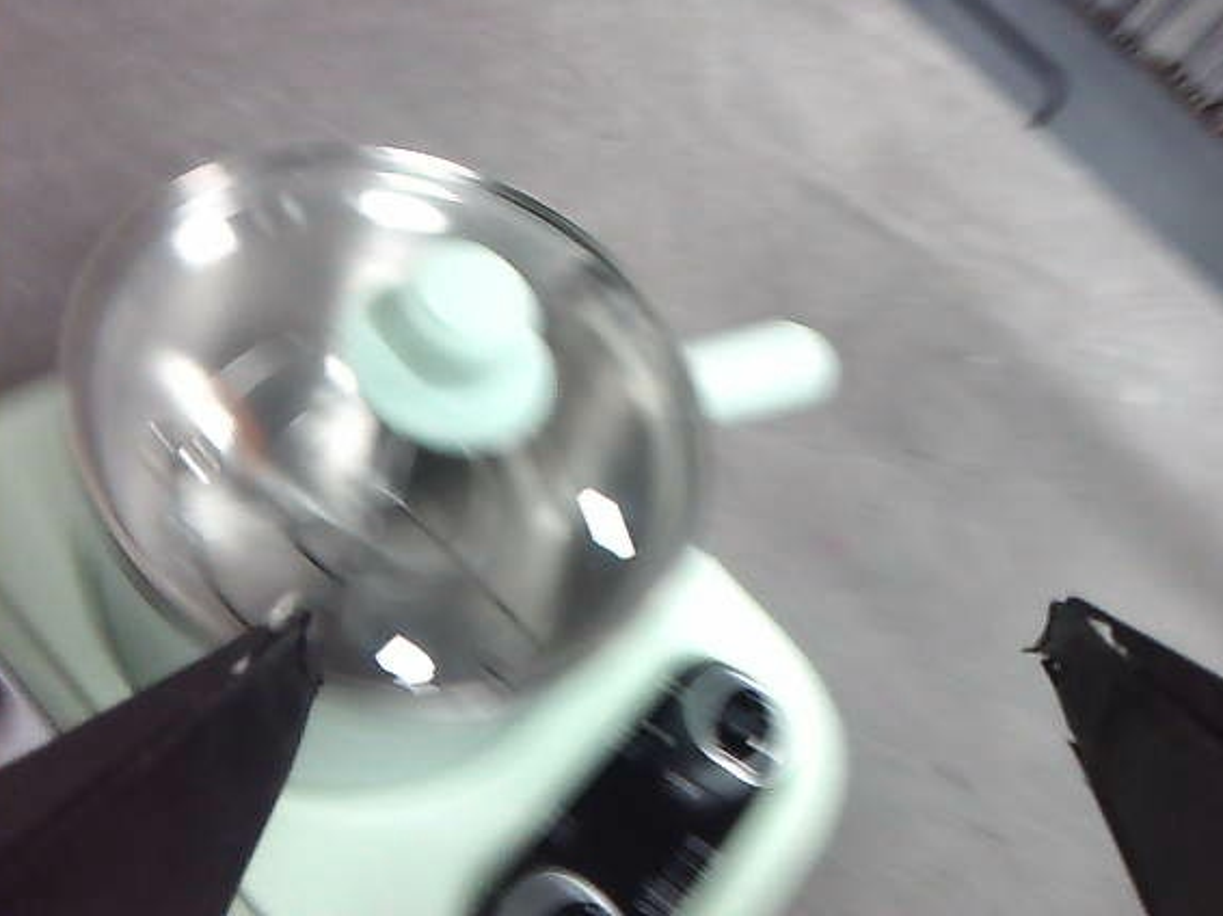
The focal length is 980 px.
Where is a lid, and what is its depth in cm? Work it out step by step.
Location: (379, 398)
Opposite edges: (71, 318), (693, 514)
Apparent size = sqrt((693 - 71)^2 + (514 - 318)^2) = 652 px
Real size: about 15.5 cm
Distance from the camera = focal length * real size / apparent size = 980 * 15.5 / 652 = 23.3 cm
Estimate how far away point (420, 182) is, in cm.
28.9
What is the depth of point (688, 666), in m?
0.34
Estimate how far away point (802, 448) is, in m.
0.50
